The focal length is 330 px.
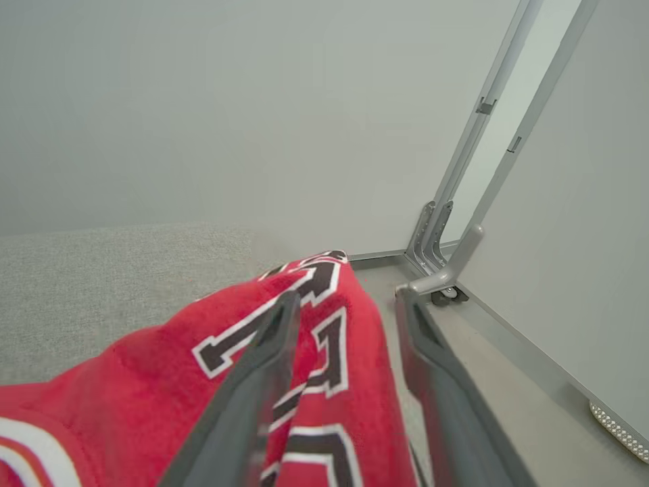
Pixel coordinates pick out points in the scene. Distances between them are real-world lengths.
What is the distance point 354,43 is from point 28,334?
54.3cm

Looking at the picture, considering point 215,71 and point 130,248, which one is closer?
point 130,248

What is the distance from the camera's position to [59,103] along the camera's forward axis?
16.87 inches

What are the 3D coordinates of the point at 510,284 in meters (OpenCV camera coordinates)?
(0.398, 0.088, 0.698)

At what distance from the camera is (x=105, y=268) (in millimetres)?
283

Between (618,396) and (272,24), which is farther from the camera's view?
(618,396)

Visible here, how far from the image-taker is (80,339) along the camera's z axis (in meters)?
0.221

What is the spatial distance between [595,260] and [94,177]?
0.811 m

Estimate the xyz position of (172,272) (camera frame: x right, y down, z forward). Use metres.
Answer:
(-0.132, 0.025, 0.297)

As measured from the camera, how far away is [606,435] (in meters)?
0.628

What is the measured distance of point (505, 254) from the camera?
692 mm

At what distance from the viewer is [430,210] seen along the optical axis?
869mm

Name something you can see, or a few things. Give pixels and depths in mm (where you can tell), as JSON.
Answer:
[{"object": "garment", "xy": [134, 379]}, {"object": "caster", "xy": [449, 293], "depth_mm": 863}]

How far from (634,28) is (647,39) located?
25 mm

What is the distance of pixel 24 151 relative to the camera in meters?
0.447

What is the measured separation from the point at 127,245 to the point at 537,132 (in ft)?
2.158

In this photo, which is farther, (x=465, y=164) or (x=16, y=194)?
(x=465, y=164)

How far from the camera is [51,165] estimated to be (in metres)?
0.469
